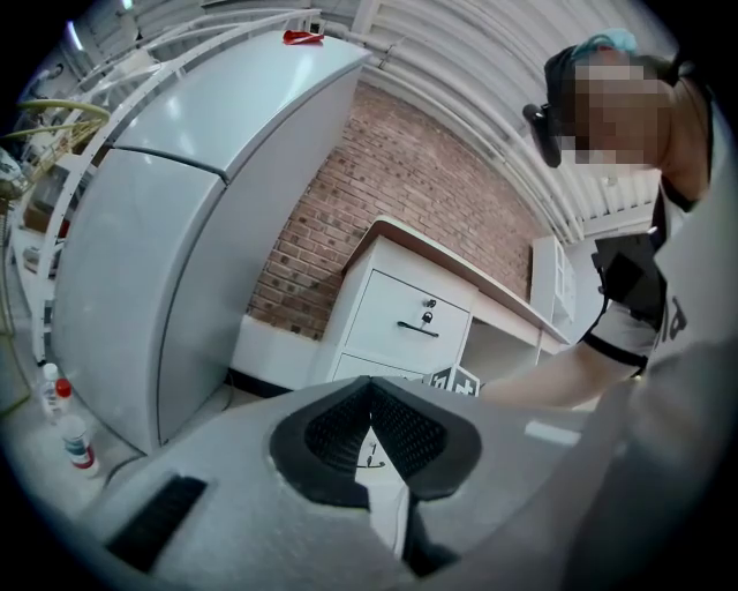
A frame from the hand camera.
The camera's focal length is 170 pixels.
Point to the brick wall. x=379, y=195
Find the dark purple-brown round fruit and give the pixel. I can't tell, because I don't see any dark purple-brown round fruit.
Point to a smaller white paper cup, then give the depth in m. This photo doesn't show any smaller white paper cup.
